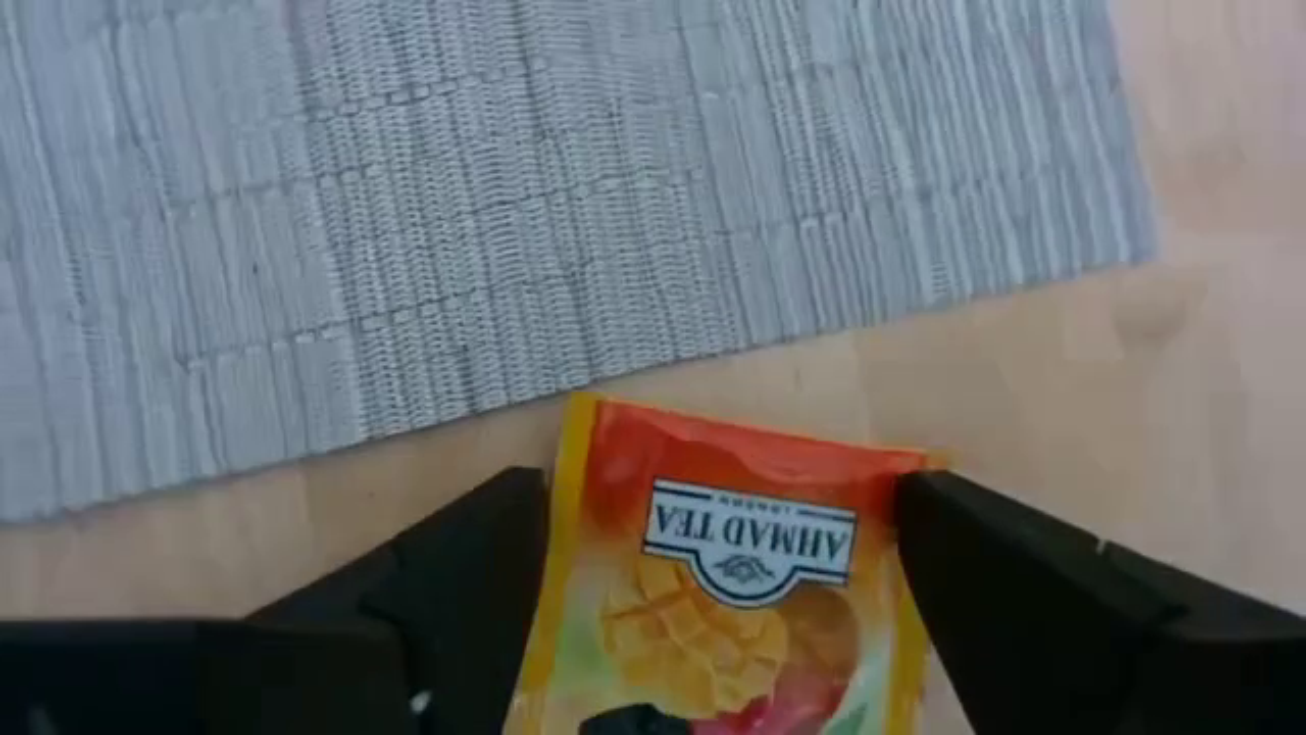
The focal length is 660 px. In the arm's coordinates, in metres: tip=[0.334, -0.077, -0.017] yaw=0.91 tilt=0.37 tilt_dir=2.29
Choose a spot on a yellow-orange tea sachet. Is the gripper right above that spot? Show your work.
Yellow-orange tea sachet: at (725, 582)
Spot straight below the gripper: (721, 482)
Offset right in the picture: about 0.000 m
Offset up in the picture: about -0.014 m
Picture right, in the arm's axes = (cos(yaw), sin(yaw)) = (cos(0.91), sin(0.91)) = (0.614, 0.790)
Picture up, in the arm's axes = (-sin(yaw), cos(yaw)) = (-0.790, 0.614)
Move = offset right * picture right + offset up * picture up = 0.000 * (0.614, 0.790) + (-0.014) * (-0.790, 0.614) = (0.011, -0.009) m
Target = tip + move = (0.334, -0.077) + (0.011, -0.009) = (0.345, -0.086) m
Distance to move = sqrt(0.011^2 + (-0.009)^2) = 0.014 m
Lined up (within 0.02 m)? 0.014 < 0.02, so yes
